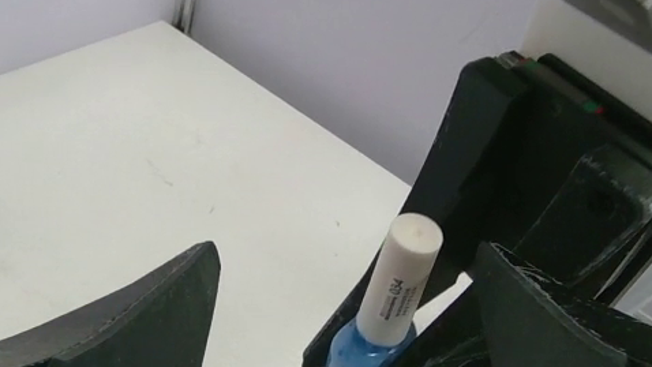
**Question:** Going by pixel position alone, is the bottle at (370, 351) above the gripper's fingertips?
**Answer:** no

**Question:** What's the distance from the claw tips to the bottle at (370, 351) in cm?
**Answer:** 4

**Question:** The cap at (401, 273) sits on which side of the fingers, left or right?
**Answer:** right

